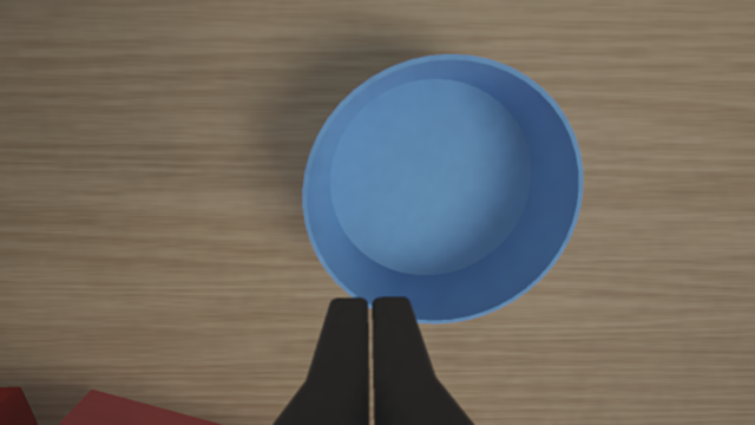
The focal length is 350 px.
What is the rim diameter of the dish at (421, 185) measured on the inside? About 8.1 centimeters
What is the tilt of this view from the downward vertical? About 19 deg
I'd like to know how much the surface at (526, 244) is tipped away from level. About 80 deg
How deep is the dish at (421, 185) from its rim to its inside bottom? About 2.4 centimeters
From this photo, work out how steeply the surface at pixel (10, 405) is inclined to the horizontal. About 90 deg
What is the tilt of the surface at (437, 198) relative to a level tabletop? About 0 deg
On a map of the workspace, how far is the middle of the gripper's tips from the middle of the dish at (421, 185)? About 2.6 centimeters
